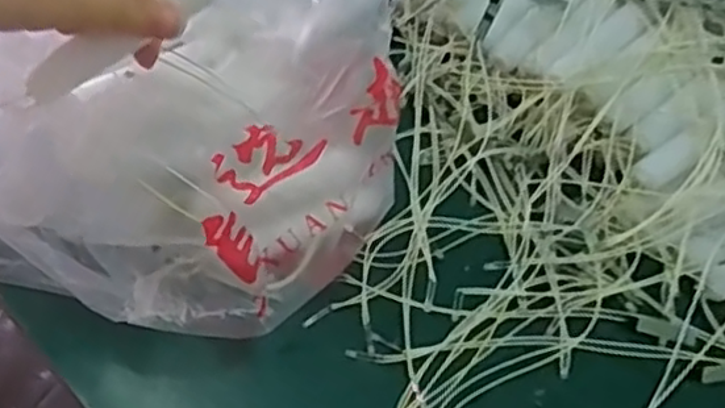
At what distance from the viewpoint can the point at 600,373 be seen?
1.372 feet

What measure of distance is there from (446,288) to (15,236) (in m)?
0.22

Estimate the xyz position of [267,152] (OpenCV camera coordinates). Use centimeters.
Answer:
(-4.7, -2.4, 35.7)

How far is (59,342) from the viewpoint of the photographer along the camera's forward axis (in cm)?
35.3

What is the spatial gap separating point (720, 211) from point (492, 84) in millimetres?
131

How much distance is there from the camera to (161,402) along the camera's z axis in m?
0.35

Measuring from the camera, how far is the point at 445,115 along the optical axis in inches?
18.74

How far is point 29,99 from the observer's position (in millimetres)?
295

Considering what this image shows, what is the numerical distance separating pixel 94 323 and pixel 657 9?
14.18 inches

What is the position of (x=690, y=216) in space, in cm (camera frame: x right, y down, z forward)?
(15.5, 0.7, 44.2)

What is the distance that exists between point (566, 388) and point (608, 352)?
0.095 ft

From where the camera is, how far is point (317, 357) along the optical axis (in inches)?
15.33

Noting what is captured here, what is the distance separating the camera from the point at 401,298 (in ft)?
1.33

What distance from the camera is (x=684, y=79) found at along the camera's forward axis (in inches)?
18.90

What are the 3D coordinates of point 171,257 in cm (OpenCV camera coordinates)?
(-9.4, 2.6, 36.3)

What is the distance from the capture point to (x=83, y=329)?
359 mm
